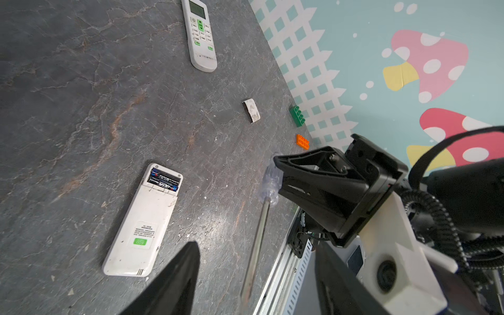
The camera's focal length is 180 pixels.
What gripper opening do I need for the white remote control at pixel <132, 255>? The white remote control at pixel <132, 255> measures 5.6 centimeters across.
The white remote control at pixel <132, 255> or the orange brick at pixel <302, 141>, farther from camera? Of the white remote control at pixel <132, 255> and the orange brick at pixel <302, 141>, the camera is farther from the orange brick.
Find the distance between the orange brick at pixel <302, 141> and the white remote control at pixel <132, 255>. The actual distance between the orange brick at pixel <302, 141> and the white remote control at pixel <132, 255> is close to 51.9 centimeters.
